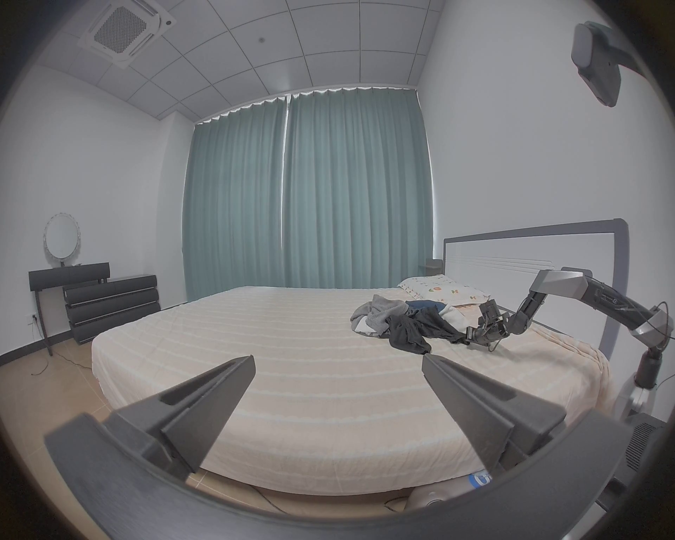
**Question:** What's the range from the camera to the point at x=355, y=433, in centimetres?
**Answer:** 27.6 cm

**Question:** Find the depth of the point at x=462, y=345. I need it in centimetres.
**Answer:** 55.1 cm

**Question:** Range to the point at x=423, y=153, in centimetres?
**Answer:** 176.6 cm

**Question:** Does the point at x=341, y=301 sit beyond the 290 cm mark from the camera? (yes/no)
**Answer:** No

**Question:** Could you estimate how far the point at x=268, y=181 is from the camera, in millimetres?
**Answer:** 1966 mm

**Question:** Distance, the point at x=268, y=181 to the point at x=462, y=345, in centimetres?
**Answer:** 231.1 cm

